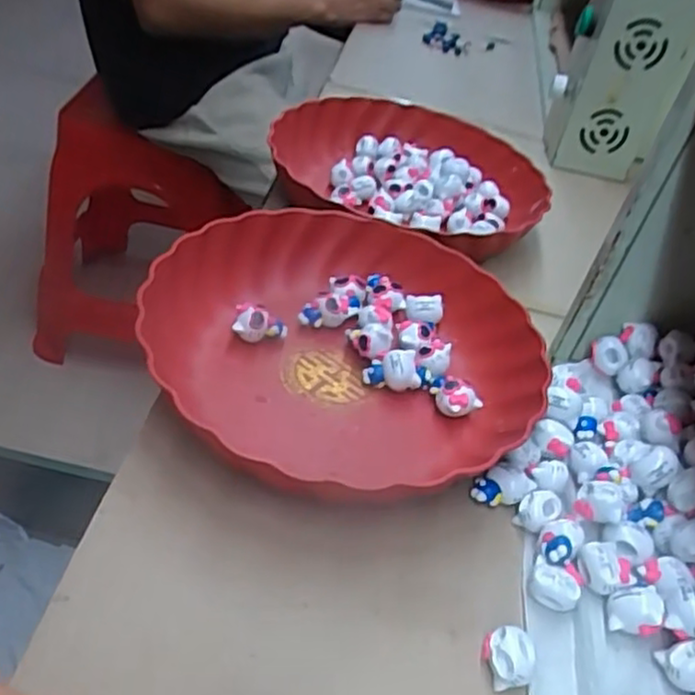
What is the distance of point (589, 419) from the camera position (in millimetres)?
439

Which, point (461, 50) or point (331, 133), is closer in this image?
point (331, 133)

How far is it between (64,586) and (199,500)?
76 millimetres

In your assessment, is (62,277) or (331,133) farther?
(62,277)

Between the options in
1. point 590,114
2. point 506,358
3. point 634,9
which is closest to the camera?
point 506,358

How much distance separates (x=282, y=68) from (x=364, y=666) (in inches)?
40.42

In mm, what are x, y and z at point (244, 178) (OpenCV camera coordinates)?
(-153, -249, 1060)

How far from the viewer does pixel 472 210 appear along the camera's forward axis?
2.075ft

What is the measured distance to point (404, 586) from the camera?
0.359m

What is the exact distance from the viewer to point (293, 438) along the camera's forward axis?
42.0 centimetres

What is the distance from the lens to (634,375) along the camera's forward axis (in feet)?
1.476

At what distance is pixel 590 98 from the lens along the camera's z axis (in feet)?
2.451

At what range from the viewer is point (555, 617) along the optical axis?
1.186 feet

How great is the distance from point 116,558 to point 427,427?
0.661 feet

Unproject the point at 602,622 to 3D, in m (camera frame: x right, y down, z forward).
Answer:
(0.124, 0.134, 0.349)

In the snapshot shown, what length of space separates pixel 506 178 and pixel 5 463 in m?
0.809

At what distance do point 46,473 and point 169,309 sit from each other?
27.93 inches

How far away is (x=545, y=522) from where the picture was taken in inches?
15.23

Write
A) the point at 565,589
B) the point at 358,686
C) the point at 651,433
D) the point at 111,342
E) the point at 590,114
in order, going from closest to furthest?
the point at 358,686 < the point at 565,589 < the point at 651,433 < the point at 590,114 < the point at 111,342

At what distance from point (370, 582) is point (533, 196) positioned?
431 millimetres

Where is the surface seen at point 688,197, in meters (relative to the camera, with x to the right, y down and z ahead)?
(0.201, -0.089, 0.423)

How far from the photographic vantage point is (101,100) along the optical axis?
1112 millimetres

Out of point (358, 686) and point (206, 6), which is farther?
point (206, 6)
